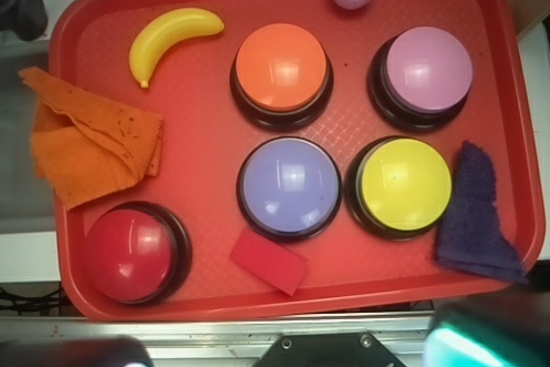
Measure the width of the yellow button at 405,184 from the image. Answer in centimeters. -> About 7.2 centimetres.
What is the depth value of the banana at 172,40 (centimeters)? -> About 29.8 centimetres.
